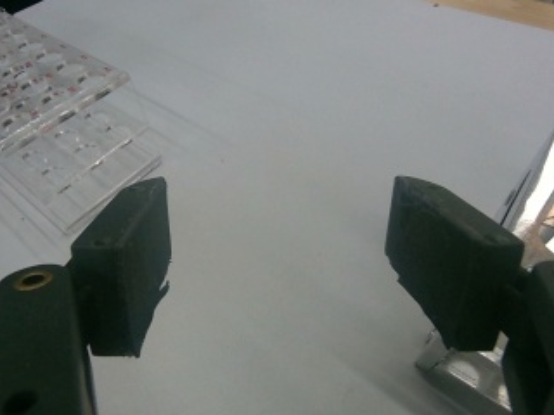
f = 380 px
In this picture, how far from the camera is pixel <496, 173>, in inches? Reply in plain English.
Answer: Seen from the camera, pixel <496, 173> lies at a depth of 9.7 inches.
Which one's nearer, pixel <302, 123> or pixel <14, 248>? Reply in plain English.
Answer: From the camera's viewpoint, the closer of pixel <302, 123> and pixel <14, 248> is pixel <14, 248>.
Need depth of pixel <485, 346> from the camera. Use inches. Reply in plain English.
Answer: Pixel <485, 346> has a depth from the camera of 3.0 inches.
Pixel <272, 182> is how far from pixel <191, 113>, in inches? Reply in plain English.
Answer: In the real scene, pixel <191, 113> and pixel <272, 182> are separated by 3.9 inches, point to point.
